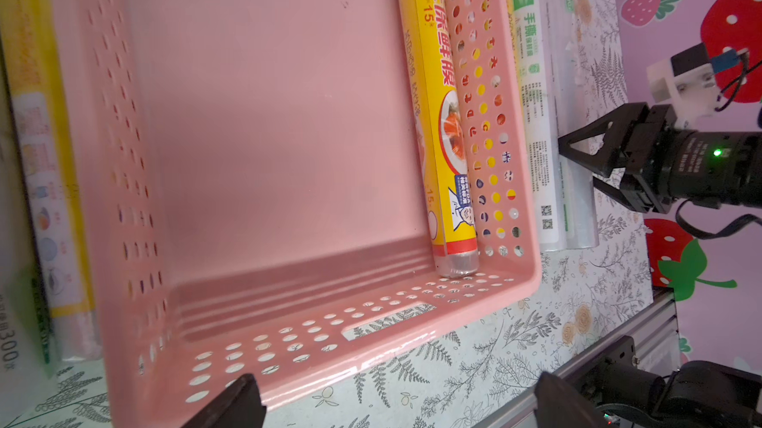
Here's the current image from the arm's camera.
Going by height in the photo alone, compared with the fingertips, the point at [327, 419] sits lower.
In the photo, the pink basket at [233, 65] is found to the left of the gripper.
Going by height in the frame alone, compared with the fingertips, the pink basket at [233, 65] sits higher.
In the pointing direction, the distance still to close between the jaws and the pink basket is 6.4 in.
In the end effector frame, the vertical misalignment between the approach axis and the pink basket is 3.4 in up.
